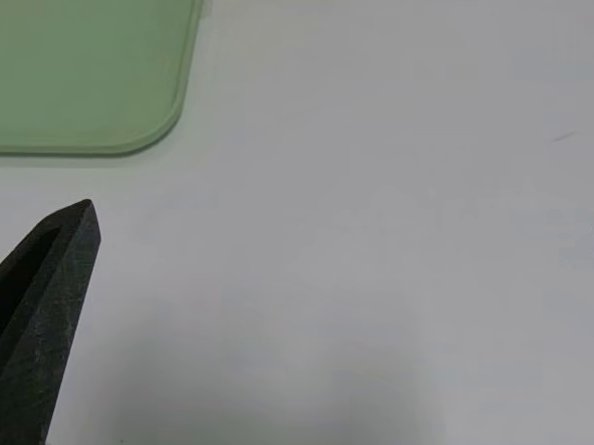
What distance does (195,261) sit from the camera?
30.7cm

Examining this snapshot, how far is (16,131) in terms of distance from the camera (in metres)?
0.35

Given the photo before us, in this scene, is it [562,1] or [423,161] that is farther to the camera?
[562,1]

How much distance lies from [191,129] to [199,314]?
0.11 metres

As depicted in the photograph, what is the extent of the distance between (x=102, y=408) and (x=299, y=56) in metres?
0.21

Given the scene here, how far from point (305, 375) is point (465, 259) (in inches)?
3.60

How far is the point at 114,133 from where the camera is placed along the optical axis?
34.7 cm

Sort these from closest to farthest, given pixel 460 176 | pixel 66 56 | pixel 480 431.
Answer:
pixel 480 431 < pixel 460 176 < pixel 66 56

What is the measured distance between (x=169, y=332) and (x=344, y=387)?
0.08m

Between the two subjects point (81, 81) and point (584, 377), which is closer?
point (584, 377)

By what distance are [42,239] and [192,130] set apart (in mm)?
250

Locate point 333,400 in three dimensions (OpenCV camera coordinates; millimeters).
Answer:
(15, 75, 270)

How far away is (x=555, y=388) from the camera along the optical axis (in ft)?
0.88

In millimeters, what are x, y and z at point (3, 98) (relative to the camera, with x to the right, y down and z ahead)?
(-164, -69, 365)

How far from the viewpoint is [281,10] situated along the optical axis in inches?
15.39

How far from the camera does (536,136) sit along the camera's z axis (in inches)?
13.13

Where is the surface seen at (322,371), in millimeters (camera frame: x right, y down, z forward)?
(11, 64, 277)

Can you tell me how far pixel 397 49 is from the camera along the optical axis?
369 millimetres

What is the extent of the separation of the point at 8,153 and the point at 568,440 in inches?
11.83

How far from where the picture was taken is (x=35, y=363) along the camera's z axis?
0.293 feet

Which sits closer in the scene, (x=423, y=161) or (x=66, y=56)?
(x=423, y=161)

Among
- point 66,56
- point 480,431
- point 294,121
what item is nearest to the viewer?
point 480,431

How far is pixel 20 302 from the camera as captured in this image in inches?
3.58
